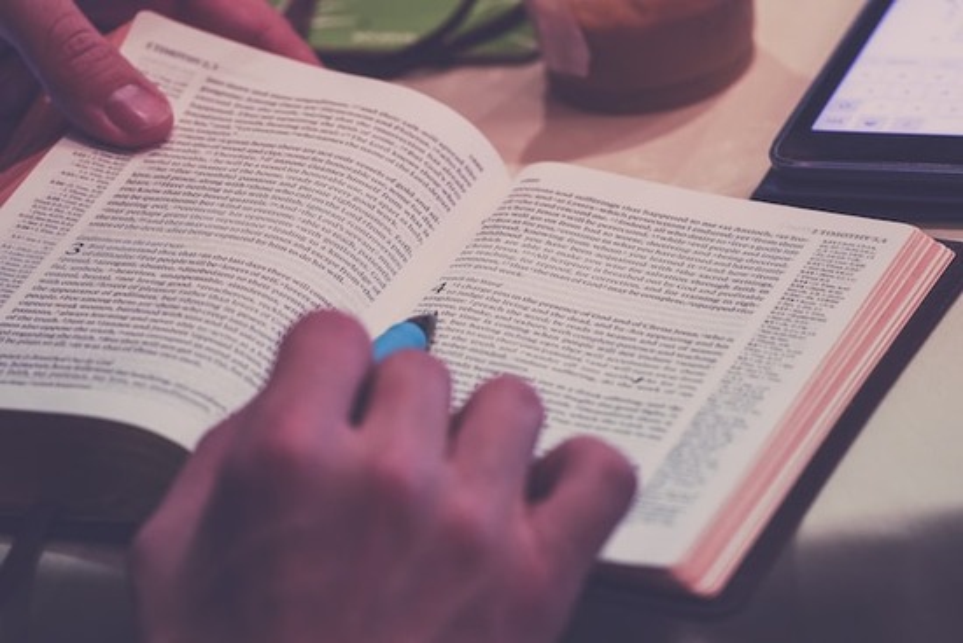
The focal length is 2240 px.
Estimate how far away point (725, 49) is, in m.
0.81
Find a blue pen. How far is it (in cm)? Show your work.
Location: (405, 337)
Endpoints: (373, 351), (436, 319)
Size in the image = √((436 − 373)² + (351 − 319)²) = 71 px
Physical size ≈ 2.0 cm
Depth = focal length × physical size ÷ size in the image = 2240 × 2.0 ÷ 71 = 63.1 cm
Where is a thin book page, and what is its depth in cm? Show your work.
Location: (657, 326)
Endpoints: (422, 305), (836, 340)
Size in the image = √((836 − 422)² + (340 − 305)²) = 415 px
Physical size ≈ 12.4 cm
Depth = focal length × physical size ÷ size in the image = 2240 × 12.4 ÷ 415 = 66.9 cm
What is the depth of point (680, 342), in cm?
65.8
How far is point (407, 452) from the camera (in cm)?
54.1
